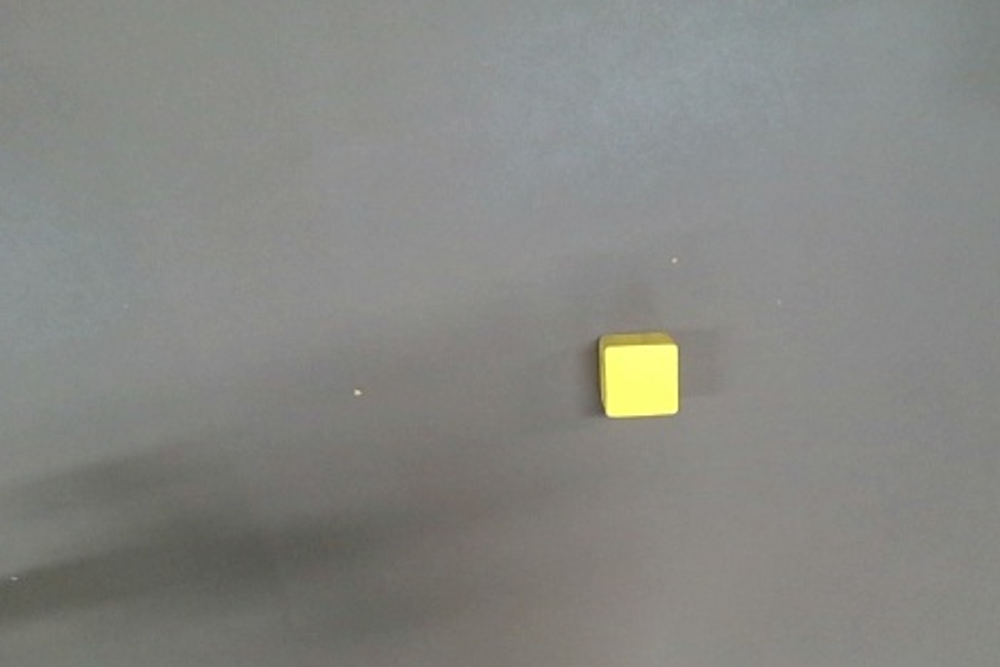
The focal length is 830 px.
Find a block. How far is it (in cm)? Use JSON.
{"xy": [638, 376], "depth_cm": 55.6}
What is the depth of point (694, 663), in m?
0.680
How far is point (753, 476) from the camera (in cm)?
63.3
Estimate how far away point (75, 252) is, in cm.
57.1
